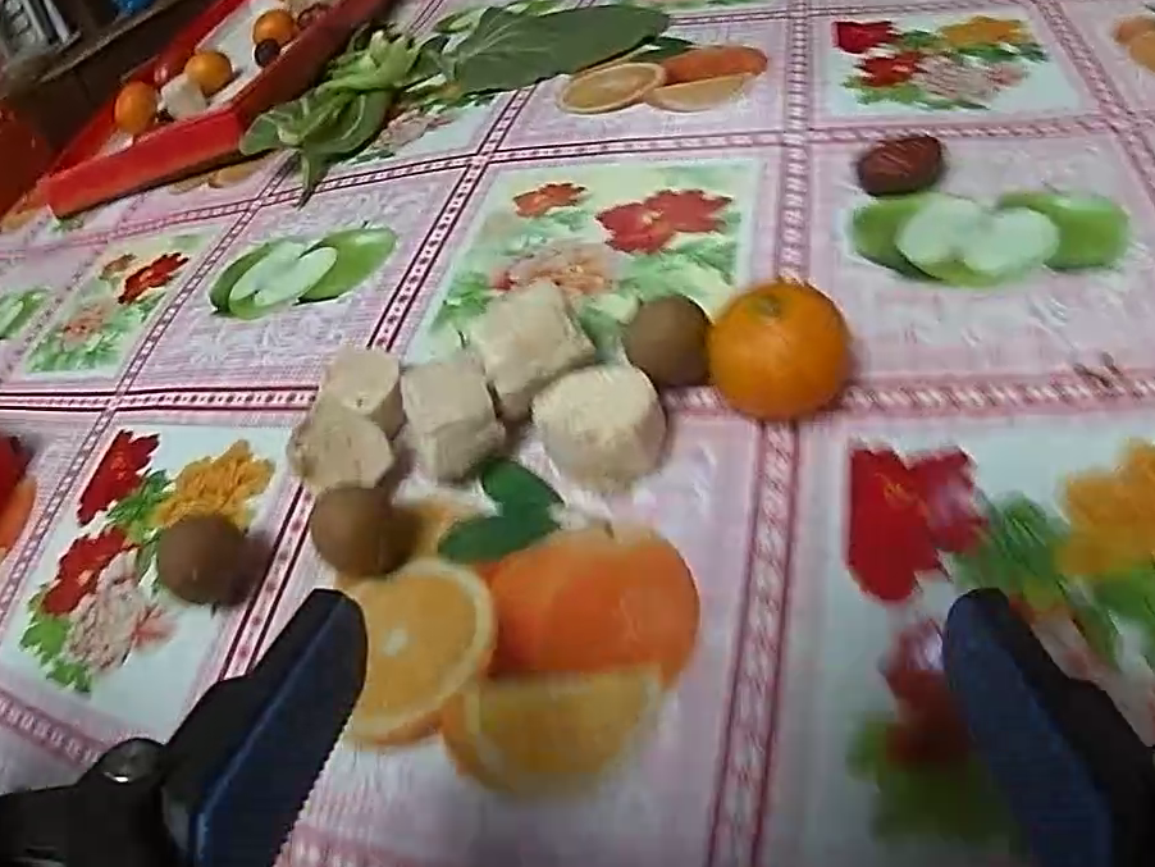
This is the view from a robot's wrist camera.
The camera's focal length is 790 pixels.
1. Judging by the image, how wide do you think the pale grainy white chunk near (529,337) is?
0.025 m
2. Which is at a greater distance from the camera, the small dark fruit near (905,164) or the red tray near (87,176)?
The red tray
